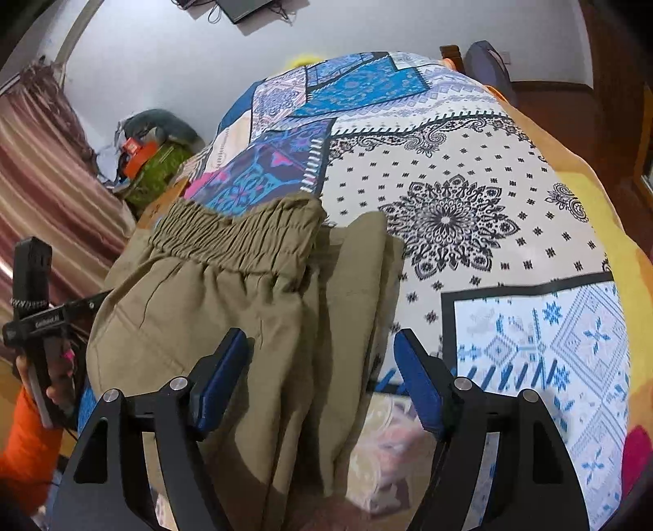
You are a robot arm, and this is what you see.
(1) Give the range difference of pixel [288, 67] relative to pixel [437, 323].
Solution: Behind pixel [437, 323], at a greater camera distance, sits pixel [288, 67], by 39.3 in.
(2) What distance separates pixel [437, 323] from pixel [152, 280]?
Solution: The 3D distance between pixel [437, 323] and pixel [152, 280] comes to 7.4 in.
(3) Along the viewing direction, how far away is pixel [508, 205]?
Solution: The camera is separated from pixel [508, 205] by 5.6 in.
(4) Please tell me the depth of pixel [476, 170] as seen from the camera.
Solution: Pixel [476, 170] appears at a camera distance of 6.9 in.
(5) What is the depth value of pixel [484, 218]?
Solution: The estimated depth of pixel [484, 218] from the camera is 5.9 in.
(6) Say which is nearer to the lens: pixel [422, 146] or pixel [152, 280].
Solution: Measured from the camera, the closer of pixel [422, 146] and pixel [152, 280] is pixel [152, 280].
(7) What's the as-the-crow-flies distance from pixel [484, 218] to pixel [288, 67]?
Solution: The vector from pixel [484, 218] to pixel [288, 67] has a length of 60.7 in.
